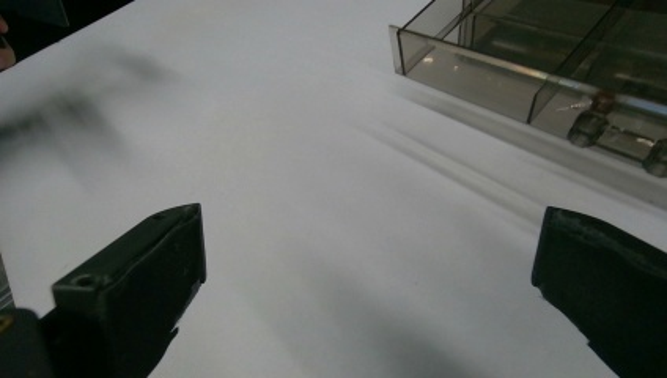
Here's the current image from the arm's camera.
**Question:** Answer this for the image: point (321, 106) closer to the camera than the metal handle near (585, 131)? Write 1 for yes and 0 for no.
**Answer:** 0

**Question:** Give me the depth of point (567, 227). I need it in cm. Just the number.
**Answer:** 7.4

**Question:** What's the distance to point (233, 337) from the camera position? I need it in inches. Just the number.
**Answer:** 6.5

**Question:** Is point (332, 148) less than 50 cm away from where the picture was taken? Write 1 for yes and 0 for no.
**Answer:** 1

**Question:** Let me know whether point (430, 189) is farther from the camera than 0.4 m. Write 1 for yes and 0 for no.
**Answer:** 0

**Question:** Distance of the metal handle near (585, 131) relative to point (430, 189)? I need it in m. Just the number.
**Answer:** 0.075

